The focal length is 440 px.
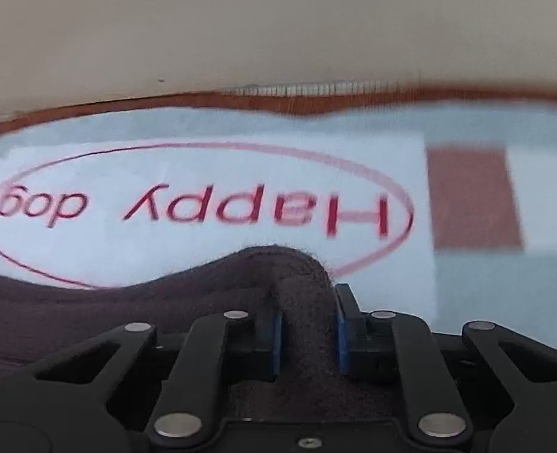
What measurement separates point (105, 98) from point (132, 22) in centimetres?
7.3

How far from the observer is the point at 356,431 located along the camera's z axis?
5.8 cm

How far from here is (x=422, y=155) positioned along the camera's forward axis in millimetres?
218

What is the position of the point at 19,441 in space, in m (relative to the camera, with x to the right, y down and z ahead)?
(-0.037, 0.032, 0.050)

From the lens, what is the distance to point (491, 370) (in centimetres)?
7.2

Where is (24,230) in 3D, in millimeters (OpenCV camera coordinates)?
(-152, 5, 232)

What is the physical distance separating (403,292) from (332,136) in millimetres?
98

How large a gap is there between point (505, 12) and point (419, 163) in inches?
4.45

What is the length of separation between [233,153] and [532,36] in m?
0.198

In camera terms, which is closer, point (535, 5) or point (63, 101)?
point (535, 5)

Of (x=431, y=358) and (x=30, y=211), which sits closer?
(x=431, y=358)

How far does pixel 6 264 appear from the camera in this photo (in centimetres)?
21.9

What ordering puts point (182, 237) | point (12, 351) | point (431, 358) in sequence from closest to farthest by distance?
1. point (431, 358)
2. point (12, 351)
3. point (182, 237)

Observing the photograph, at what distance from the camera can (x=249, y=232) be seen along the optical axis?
0.208 metres

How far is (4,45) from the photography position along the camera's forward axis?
10.76 inches

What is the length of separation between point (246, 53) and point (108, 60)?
0.102m

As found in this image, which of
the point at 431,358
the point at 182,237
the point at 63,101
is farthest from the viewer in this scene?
the point at 63,101

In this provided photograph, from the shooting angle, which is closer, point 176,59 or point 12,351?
point 12,351

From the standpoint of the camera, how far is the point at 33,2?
0.243 meters

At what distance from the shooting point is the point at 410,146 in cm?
22.3

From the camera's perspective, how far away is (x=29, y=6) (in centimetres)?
24.6

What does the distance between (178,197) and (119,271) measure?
0.165 feet

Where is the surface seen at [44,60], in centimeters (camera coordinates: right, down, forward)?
(-18.1, -12.2, 28.4)
